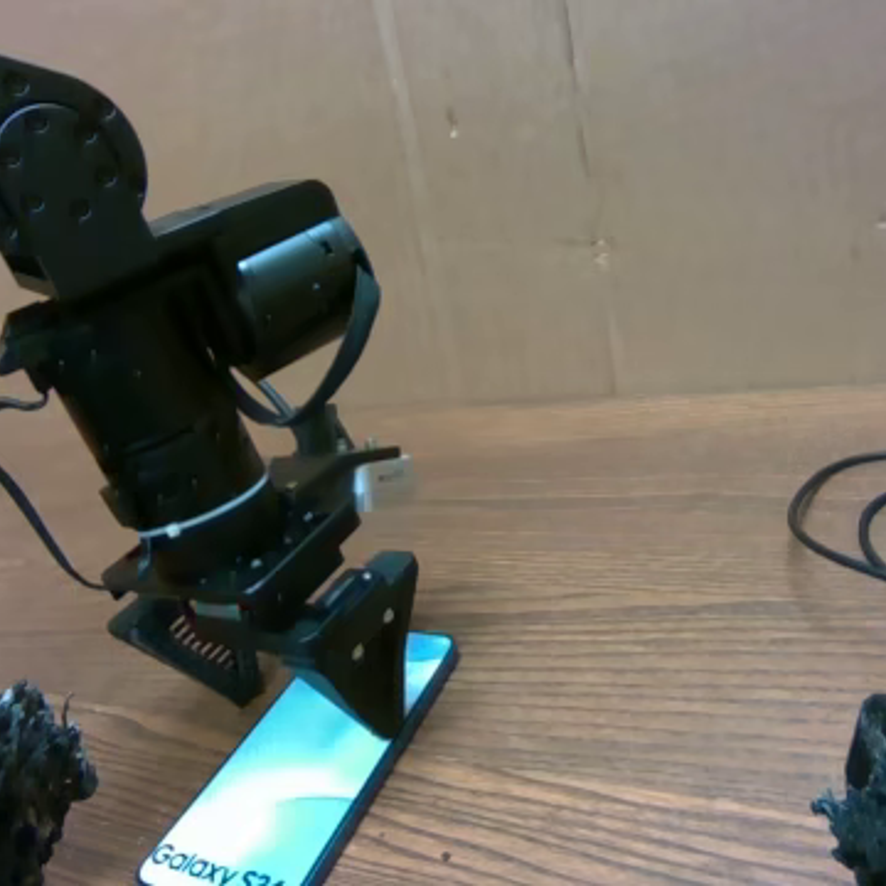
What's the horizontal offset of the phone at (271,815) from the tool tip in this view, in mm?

81 millimetres to the left.

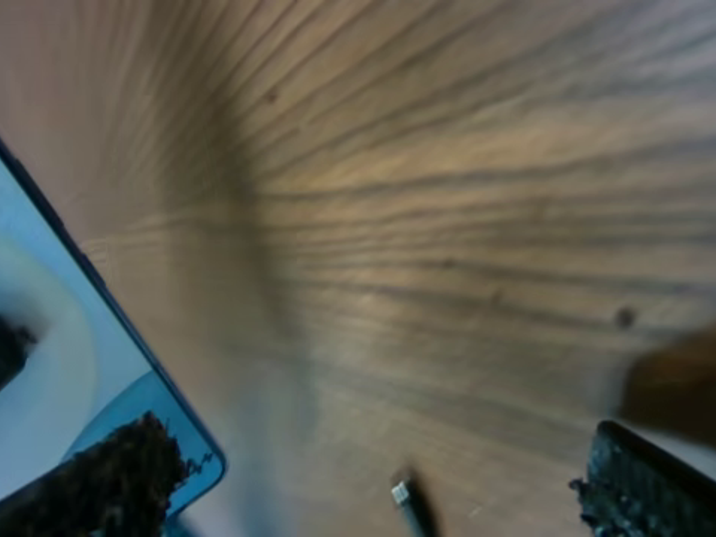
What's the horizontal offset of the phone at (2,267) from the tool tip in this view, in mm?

99 millimetres to the left.

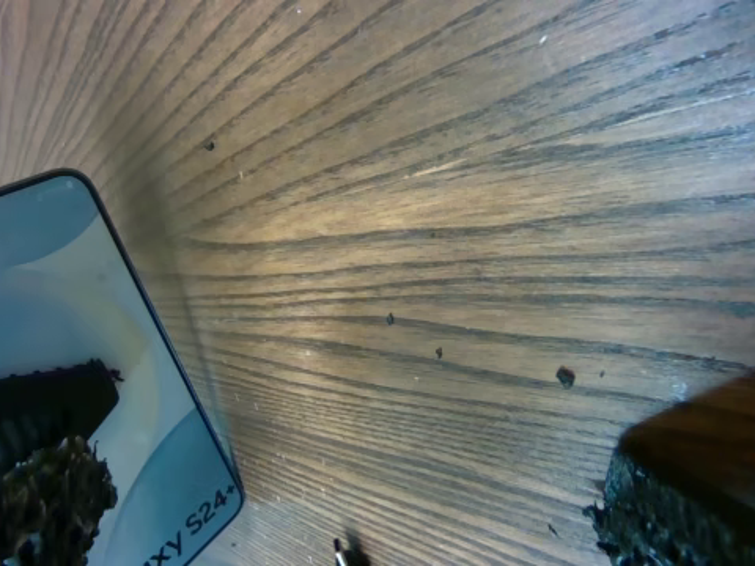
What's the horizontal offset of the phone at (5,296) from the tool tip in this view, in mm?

107 millimetres to the left.

